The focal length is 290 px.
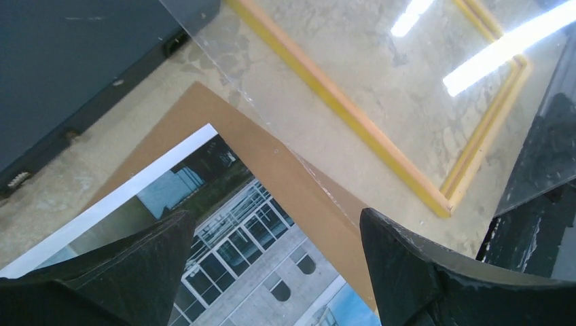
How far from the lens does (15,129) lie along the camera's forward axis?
217 mm

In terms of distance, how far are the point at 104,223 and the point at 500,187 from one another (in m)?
0.505

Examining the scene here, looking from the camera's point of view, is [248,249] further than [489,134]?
No

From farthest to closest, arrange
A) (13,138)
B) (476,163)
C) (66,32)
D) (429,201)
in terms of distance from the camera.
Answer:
(476,163) → (429,201) → (66,32) → (13,138)

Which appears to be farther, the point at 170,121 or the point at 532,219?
the point at 532,219

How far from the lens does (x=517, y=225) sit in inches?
16.45

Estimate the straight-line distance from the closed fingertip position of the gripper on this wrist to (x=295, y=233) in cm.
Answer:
16.8

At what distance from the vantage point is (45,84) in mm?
229

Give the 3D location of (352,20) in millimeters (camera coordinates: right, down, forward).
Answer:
(83, -201, 399)

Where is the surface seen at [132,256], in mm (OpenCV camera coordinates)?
(-49, 28, 90)

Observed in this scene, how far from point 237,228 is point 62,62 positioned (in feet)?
0.678

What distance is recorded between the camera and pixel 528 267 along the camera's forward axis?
404mm

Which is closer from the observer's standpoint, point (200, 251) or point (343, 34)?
point (200, 251)

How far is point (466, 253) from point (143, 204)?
1.294ft

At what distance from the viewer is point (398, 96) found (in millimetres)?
399

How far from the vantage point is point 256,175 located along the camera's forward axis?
12.19 inches

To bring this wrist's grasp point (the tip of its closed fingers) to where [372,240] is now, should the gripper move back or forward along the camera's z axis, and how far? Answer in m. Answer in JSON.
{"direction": "back", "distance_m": 0.021}

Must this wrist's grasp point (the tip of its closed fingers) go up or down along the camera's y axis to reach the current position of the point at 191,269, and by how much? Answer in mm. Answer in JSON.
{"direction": "down", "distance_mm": 72}

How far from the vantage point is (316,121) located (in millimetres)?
350

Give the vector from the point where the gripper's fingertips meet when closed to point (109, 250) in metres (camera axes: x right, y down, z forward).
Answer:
(-0.049, 0.001, -0.058)

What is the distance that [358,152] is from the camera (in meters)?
0.360

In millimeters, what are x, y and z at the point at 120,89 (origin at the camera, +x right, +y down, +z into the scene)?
(-159, -70, 268)

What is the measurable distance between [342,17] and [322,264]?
1.048 feet

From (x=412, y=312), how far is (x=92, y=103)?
27.5cm

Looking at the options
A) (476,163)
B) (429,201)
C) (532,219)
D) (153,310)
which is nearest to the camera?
(153,310)

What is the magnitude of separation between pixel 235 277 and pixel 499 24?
59.3 cm

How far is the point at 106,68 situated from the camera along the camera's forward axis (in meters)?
0.246
